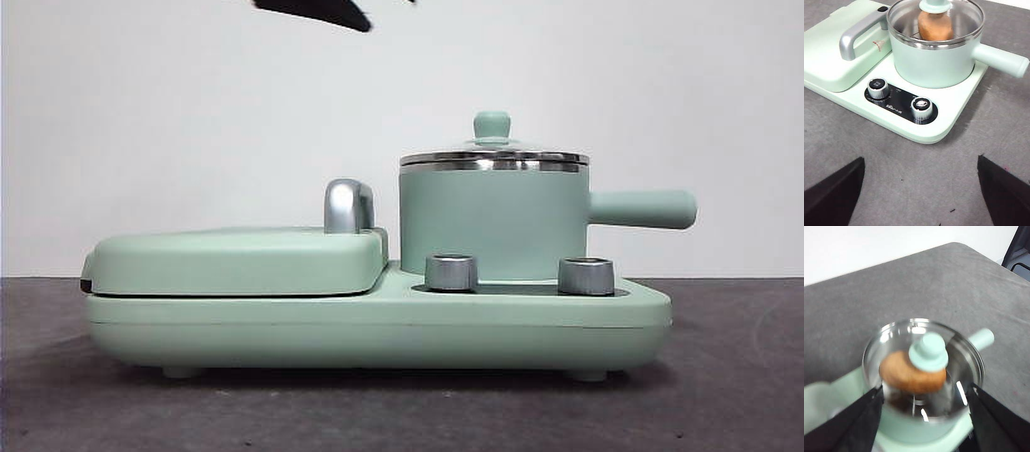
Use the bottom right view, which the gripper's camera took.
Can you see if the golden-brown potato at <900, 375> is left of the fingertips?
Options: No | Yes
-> Yes
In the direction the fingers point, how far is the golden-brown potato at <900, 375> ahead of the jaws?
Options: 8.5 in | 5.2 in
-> 5.2 in
